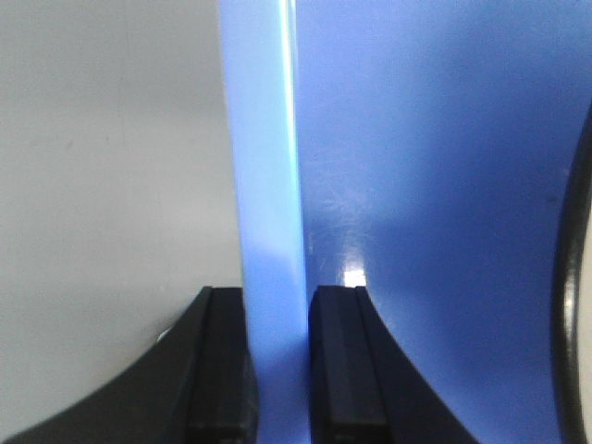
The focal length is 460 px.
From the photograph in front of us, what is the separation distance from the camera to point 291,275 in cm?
8.6

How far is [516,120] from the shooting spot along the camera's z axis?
15.9cm

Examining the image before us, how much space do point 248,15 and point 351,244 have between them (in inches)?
3.96

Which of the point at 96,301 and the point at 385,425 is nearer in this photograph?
the point at 385,425

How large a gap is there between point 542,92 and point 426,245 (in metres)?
0.07

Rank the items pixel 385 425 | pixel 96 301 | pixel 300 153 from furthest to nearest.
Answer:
pixel 96 301 → pixel 300 153 → pixel 385 425

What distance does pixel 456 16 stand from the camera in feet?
0.51

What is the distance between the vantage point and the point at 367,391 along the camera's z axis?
0.07 meters

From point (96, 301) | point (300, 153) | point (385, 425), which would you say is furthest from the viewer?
point (96, 301)

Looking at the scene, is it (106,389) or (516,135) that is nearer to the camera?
(106,389)

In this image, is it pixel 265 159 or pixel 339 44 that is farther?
pixel 339 44

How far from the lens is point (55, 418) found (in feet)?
0.21

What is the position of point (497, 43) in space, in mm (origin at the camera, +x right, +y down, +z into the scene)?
(72, -54, 156)

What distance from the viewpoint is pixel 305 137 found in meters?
0.16

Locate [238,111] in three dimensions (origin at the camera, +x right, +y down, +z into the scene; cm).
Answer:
(-0.8, -1.6, 8.1)

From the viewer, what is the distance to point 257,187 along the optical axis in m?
0.08

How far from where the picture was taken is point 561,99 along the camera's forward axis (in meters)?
0.16

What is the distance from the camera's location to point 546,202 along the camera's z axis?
160 mm

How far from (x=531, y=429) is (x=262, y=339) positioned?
0.412 ft

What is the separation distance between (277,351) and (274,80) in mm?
51

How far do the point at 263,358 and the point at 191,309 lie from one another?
1.9 cm

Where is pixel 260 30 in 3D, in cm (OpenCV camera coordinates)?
(-0.4, -2.9, 7.7)

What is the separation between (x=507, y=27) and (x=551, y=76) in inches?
0.90
